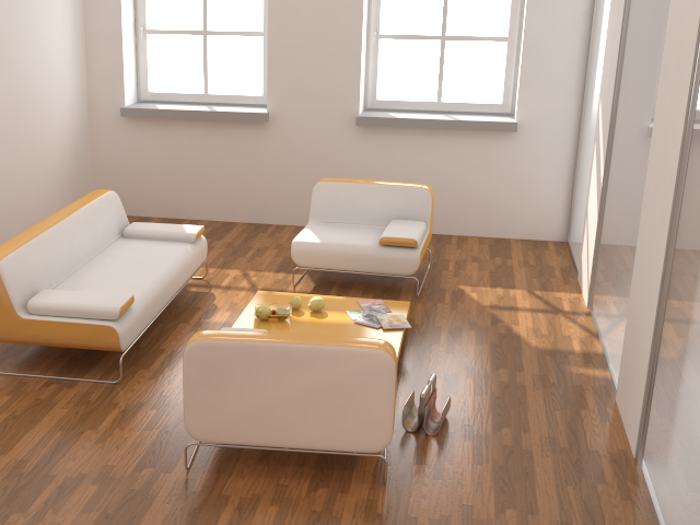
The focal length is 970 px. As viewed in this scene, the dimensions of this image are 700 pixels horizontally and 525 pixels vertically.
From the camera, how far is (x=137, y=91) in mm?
8946

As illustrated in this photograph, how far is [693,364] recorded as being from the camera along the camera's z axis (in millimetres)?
3737

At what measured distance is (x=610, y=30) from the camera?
6.75 metres

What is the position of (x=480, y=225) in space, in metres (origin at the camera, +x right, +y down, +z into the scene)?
(1.12, -0.31, 8.55)

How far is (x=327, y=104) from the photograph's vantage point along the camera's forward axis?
842 cm

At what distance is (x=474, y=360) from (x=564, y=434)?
3.29 feet

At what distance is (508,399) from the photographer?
17.1 feet

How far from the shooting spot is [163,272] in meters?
6.02

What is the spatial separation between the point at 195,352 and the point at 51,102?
180 inches

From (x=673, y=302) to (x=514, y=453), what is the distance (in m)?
1.02

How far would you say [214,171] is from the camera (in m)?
8.71

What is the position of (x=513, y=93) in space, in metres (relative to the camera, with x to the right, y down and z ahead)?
(1.39, -1.44, 8.56)

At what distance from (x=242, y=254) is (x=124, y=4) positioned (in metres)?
2.55

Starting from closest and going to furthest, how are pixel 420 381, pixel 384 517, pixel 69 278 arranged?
pixel 384 517, pixel 420 381, pixel 69 278

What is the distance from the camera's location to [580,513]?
13.5ft

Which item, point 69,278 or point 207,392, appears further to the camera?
point 69,278

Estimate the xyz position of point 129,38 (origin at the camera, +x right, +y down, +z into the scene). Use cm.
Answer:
(-198, -200, 866)

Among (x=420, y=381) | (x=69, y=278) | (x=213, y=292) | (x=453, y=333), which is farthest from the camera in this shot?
(x=213, y=292)

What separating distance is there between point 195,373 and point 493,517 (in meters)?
1.39

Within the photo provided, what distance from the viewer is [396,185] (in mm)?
7318

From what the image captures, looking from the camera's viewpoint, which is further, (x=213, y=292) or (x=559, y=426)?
(x=213, y=292)

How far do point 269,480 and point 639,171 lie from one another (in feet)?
8.47
